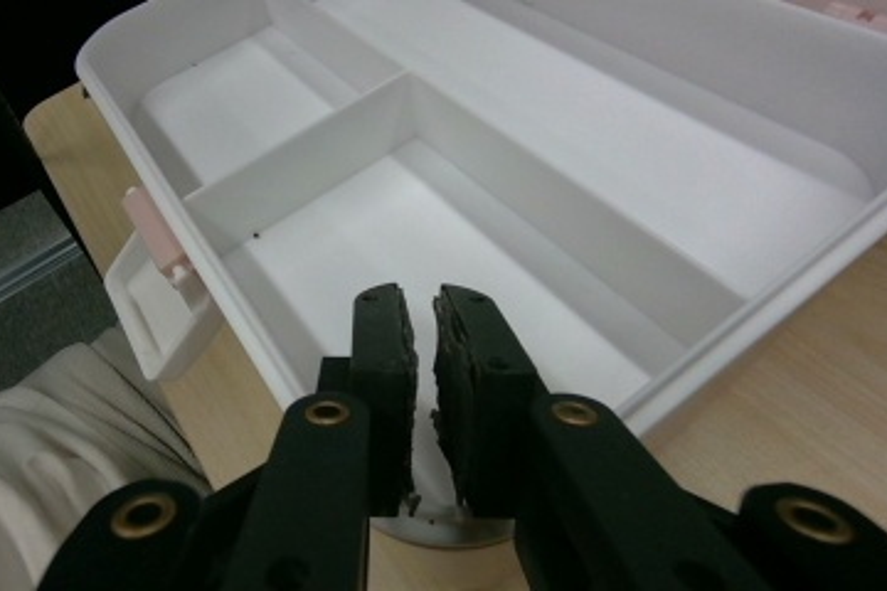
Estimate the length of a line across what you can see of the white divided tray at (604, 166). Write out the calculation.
Actual size ≈ 13.4 cm
Opposite edges: (188, 252), (861, 252)
Apparent size = 861 − 188 = 673 px
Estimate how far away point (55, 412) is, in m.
0.309
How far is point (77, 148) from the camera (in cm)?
38.4
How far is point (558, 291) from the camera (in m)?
0.131
